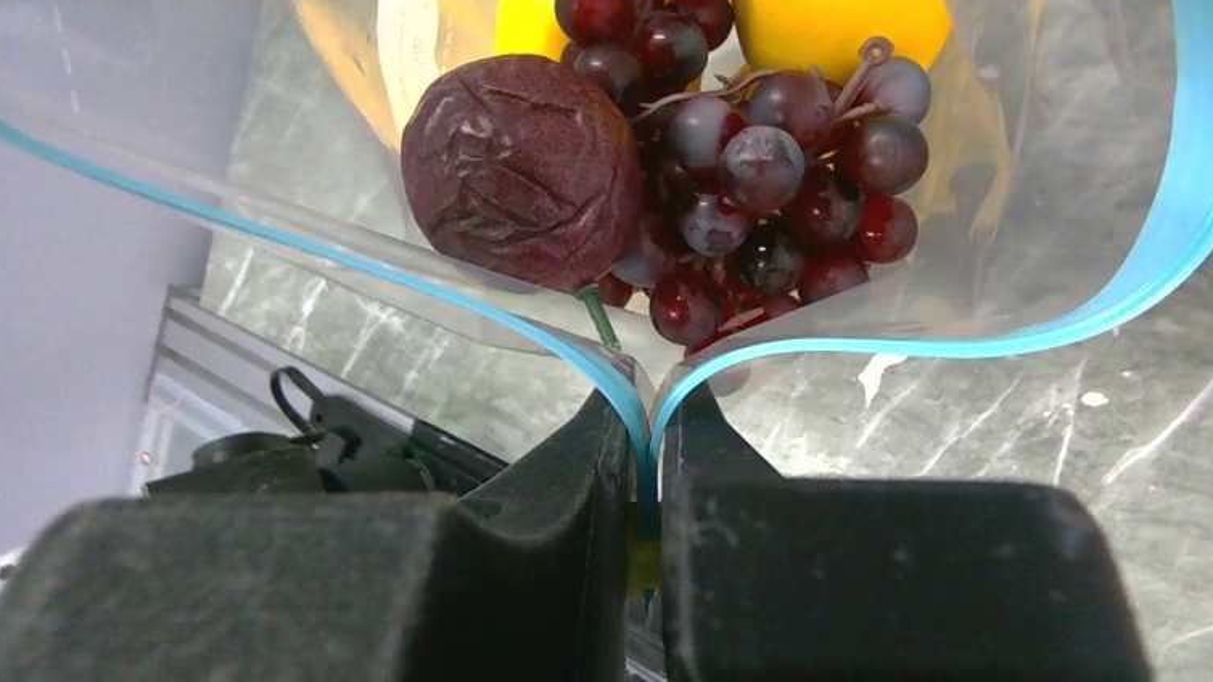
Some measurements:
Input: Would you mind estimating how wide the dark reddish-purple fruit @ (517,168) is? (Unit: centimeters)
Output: 5.3 cm
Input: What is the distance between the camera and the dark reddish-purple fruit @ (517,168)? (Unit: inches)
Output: 5.7 in
